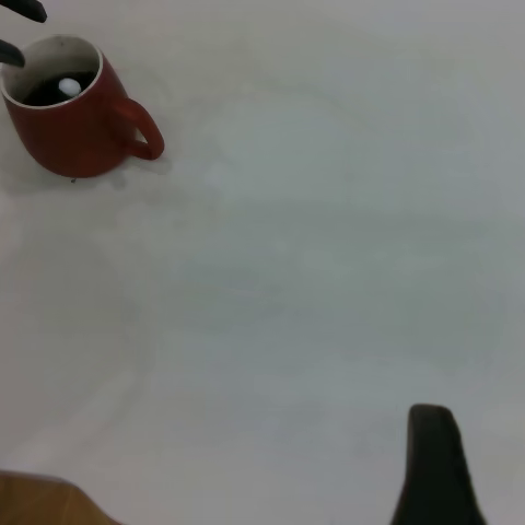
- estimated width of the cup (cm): 9.8
